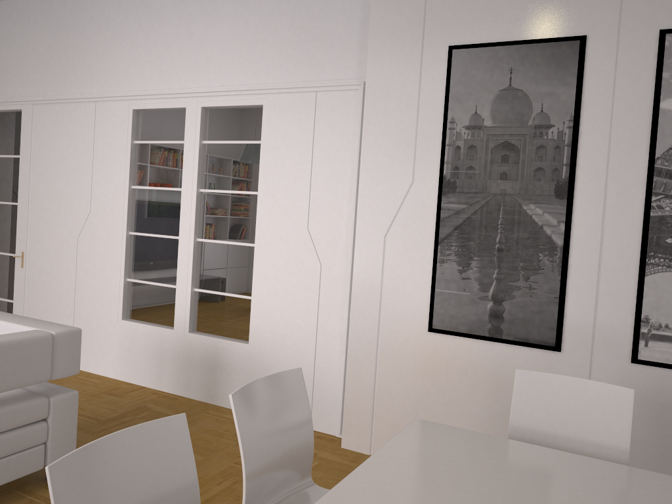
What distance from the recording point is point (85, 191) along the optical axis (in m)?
5.31

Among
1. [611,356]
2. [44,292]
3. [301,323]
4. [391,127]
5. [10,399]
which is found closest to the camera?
[10,399]

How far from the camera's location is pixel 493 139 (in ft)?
11.4

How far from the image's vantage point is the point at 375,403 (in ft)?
12.6

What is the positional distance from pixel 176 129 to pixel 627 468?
4.06 meters

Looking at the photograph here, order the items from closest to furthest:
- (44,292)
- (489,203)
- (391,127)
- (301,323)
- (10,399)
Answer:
(10,399) < (489,203) < (391,127) < (301,323) < (44,292)

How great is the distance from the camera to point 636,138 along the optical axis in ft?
10.3

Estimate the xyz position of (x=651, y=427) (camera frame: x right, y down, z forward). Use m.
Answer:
(1.69, 1.00, 3.10)

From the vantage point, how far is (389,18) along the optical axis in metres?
3.78

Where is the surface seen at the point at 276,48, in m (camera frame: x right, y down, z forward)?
(-0.45, -1.43, 4.36)

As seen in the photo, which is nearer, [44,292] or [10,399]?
[10,399]

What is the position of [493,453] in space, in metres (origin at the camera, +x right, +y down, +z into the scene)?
(0.58, 0.79, 2.15)

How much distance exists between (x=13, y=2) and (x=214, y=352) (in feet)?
13.4

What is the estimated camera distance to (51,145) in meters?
5.52

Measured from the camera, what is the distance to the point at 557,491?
187 centimetres

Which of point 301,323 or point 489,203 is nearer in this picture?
point 489,203

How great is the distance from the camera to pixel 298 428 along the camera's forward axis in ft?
7.60

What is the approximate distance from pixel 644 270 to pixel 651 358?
470mm

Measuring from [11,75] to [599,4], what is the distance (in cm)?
535

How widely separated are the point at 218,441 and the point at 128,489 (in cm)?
244

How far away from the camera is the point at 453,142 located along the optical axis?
11.7ft

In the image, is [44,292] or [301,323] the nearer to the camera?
[301,323]

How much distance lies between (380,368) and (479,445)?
161 centimetres
